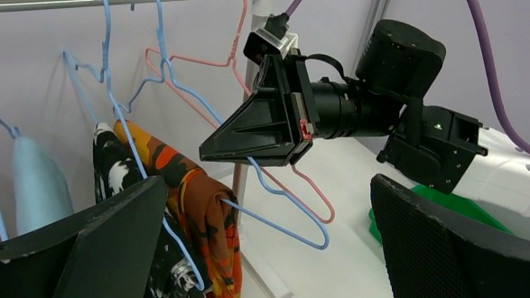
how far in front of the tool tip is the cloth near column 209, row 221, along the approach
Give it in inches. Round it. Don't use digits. four inches
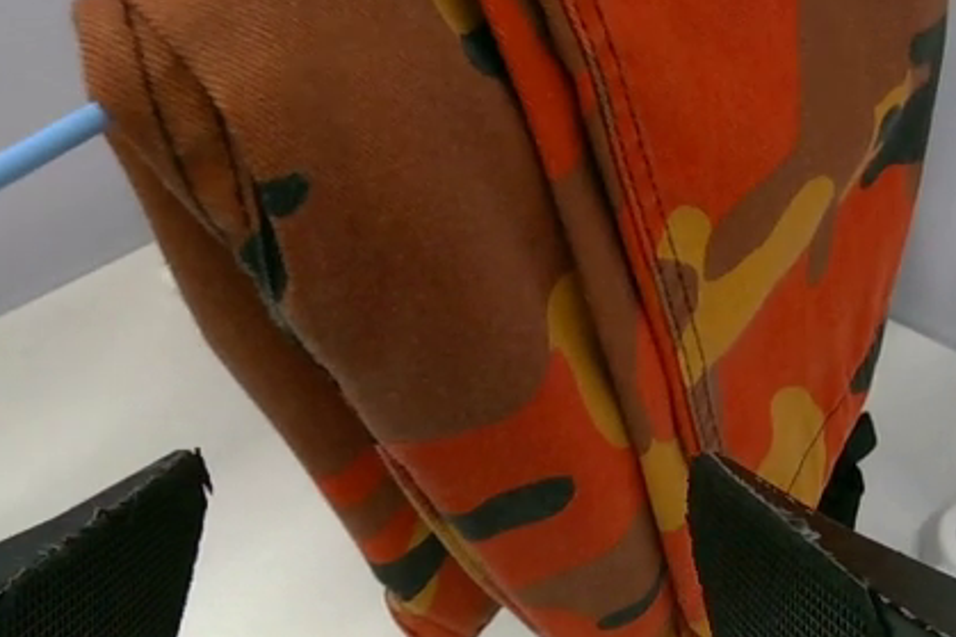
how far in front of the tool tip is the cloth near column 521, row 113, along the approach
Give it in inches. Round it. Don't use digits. two inches
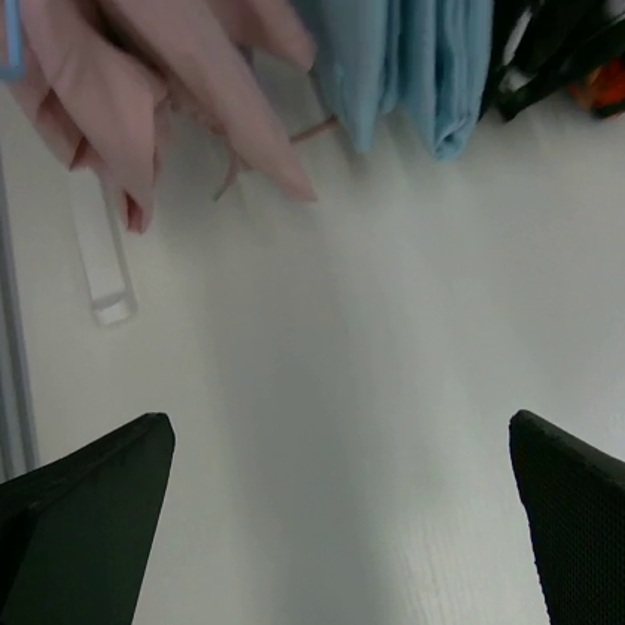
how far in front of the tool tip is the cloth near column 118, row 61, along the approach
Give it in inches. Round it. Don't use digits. seven inches
